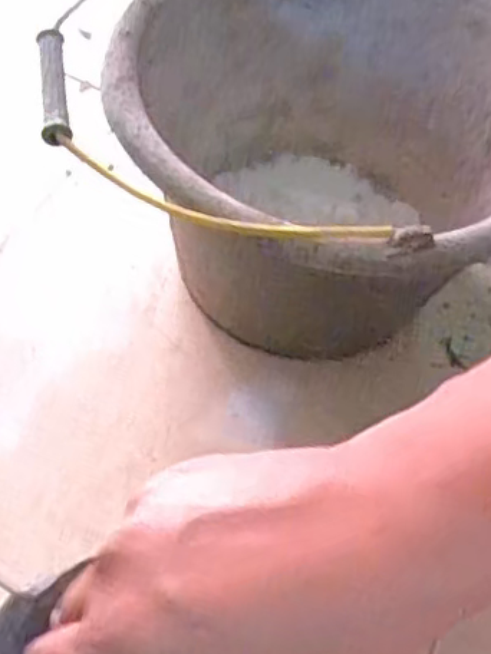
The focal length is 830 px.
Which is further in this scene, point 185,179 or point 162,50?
point 162,50

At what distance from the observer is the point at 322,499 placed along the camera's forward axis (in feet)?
0.793

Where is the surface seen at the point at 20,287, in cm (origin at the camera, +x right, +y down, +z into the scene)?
(-17.4, -3.0, 63.6)

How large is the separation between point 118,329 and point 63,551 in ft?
0.567

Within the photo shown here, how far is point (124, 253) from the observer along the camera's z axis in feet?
2.145

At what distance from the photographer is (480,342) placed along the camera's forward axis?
0.627m

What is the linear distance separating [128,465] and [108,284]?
0.513 feet

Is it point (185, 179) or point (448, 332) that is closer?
point (185, 179)

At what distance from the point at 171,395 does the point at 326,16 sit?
29.3 centimetres

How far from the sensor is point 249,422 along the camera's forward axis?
58.3 centimetres

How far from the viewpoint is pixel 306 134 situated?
0.677 m

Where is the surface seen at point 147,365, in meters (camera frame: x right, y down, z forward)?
(-0.072, 0.027, 0.603)

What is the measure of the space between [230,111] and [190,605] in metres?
0.471

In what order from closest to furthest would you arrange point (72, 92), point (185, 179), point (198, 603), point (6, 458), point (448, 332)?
point (198, 603) → point (185, 179) → point (6, 458) → point (448, 332) → point (72, 92)

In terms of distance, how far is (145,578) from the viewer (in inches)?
9.27

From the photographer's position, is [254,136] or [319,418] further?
[254,136]

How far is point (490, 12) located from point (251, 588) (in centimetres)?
45.3

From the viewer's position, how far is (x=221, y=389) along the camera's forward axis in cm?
59.3

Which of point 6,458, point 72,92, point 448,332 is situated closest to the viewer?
point 6,458

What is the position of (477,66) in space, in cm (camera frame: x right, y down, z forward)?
(15.5, -17.5, 55.8)

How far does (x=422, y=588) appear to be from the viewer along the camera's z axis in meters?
0.230

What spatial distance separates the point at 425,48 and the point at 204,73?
157mm

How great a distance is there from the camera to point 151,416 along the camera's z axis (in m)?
0.576
